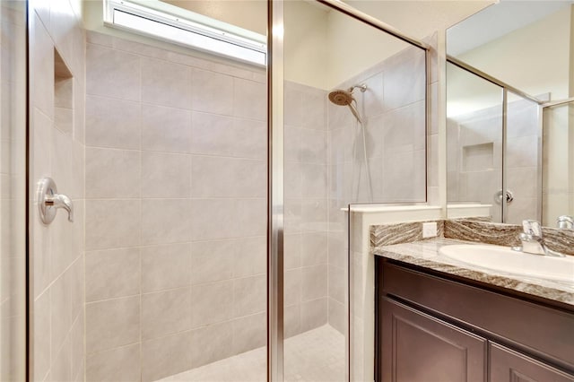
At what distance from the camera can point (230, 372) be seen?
1618mm

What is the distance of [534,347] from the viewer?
28.0 inches

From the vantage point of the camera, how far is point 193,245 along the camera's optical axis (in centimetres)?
167

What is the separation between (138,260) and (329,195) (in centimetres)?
120

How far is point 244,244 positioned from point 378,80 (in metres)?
1.34

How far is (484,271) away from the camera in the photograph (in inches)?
31.9

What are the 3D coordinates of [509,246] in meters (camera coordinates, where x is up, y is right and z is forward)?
(-0.25, 1.00, 1.15)

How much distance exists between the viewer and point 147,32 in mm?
1550

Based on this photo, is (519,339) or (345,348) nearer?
(519,339)

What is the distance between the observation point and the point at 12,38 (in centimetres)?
66

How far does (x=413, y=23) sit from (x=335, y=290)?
1587 millimetres

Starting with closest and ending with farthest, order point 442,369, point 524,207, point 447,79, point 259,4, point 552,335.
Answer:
1. point 552,335
2. point 442,369
3. point 524,207
4. point 447,79
5. point 259,4

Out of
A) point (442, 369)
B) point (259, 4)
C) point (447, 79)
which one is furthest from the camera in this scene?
point (259, 4)

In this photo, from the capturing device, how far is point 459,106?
1350 millimetres

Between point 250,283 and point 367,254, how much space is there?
1000 millimetres

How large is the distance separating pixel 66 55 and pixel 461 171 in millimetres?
1963

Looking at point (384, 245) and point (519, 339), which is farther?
point (384, 245)

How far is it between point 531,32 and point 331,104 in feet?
2.85

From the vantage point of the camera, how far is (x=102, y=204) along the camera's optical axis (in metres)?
1.44

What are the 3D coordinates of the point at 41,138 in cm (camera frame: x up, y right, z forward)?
(17, -81, 84)

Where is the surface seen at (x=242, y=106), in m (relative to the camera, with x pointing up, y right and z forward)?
(0.60, -0.32, 1.83)

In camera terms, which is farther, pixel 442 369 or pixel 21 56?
pixel 442 369

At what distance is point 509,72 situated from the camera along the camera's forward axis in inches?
45.1
